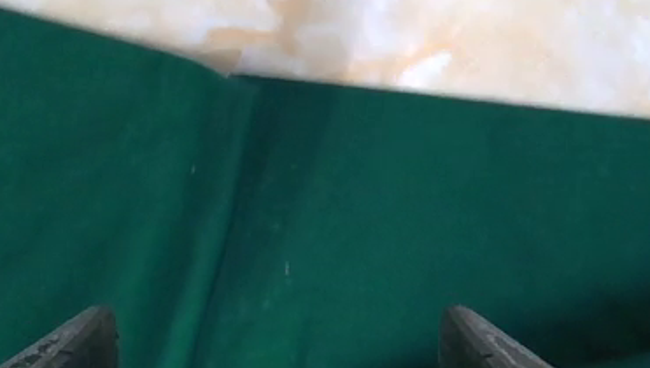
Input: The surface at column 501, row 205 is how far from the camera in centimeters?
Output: roughly 26.1 cm
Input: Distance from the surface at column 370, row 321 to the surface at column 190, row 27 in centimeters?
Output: roughly 11.5 cm
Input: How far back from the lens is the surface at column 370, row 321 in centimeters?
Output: roughly 26.1 cm
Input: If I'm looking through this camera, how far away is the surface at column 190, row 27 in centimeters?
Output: roughly 24.1 cm
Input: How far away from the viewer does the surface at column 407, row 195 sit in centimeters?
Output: roughly 25.7 cm
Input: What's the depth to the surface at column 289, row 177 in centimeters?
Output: roughly 25.1 cm
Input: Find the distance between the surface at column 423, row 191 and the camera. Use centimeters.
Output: roughly 25.7 cm
